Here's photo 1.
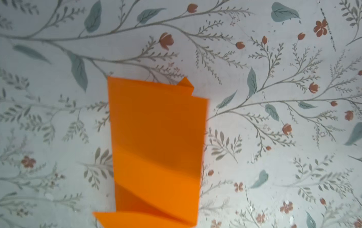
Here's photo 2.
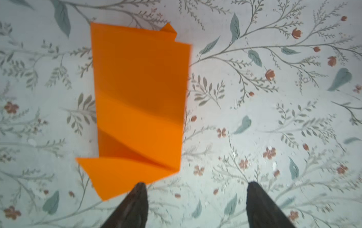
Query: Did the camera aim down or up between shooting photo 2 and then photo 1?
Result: Up
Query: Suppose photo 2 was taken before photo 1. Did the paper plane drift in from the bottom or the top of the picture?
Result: The top
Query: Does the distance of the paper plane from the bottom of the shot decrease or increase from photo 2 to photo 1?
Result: Decrease
